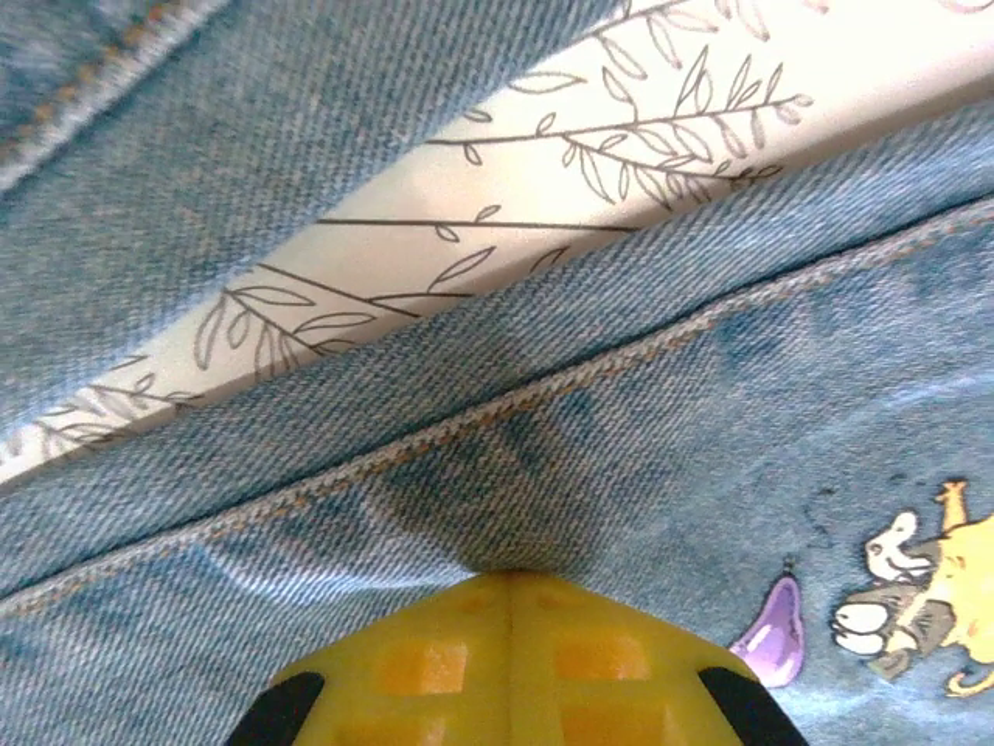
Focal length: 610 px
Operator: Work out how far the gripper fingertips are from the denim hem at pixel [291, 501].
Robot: 3.7 centimetres.
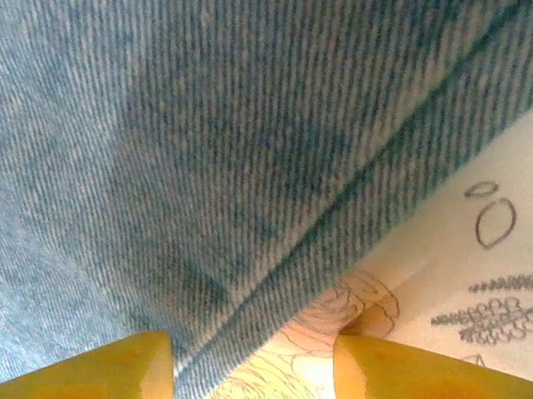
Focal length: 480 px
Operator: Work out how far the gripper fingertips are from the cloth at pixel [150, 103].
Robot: 5.4 centimetres.
